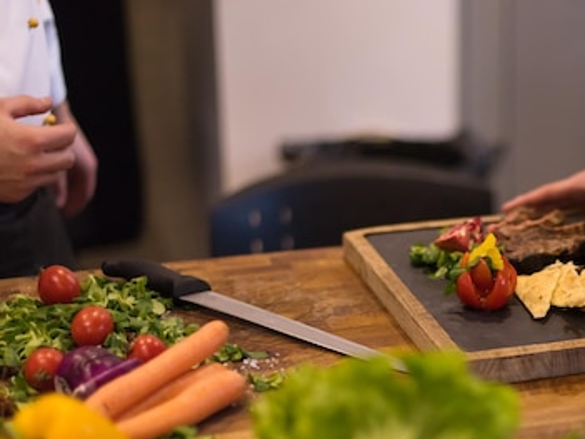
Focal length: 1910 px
Q1. Of the carrot @ (159, 371) and the chef knife, which has the smaller depth?
A1. carrot

Q2. Say how far the carrot @ (159, 371) is from the chef knife @ (234, 307). In metres, please. Number only.
A2. 0.29

